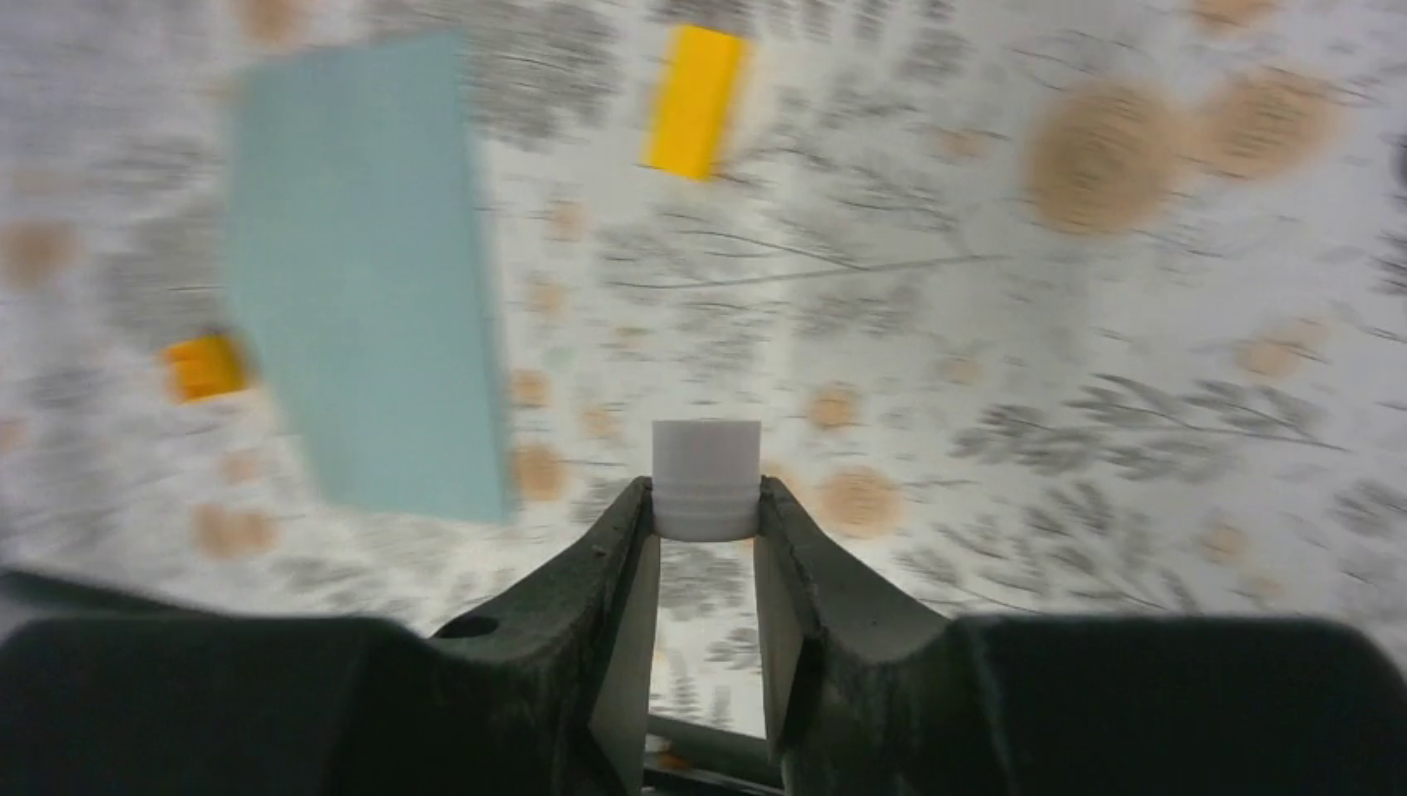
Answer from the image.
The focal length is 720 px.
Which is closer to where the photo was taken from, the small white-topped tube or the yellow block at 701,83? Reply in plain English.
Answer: I'd say the small white-topped tube.
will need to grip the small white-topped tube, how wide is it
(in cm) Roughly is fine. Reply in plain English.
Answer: My estimate is 2 cm.
